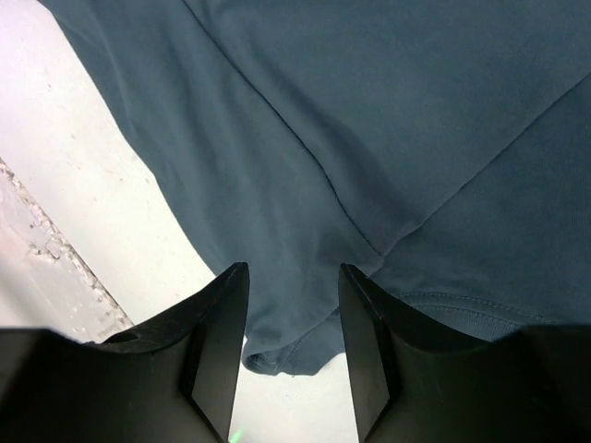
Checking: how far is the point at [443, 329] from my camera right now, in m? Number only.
0.079
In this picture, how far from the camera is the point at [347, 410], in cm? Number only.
25.4
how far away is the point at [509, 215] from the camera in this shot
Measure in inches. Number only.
5.9
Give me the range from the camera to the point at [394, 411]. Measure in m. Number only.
0.068
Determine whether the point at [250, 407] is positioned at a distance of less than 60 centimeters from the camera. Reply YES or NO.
YES
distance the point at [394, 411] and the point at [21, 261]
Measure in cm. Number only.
44.9
